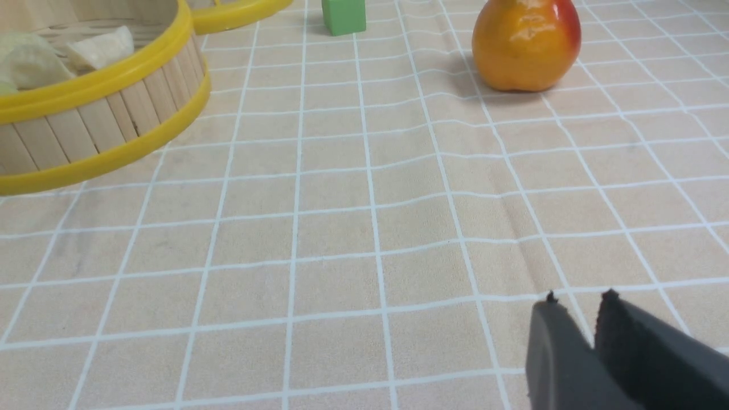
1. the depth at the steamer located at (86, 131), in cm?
33.5 cm
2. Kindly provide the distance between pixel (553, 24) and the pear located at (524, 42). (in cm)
2.3 cm
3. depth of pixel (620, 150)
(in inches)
13.8 in
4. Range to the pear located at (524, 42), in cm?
37.3 cm
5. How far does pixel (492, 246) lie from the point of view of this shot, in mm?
290 mm
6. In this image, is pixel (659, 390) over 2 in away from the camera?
Yes
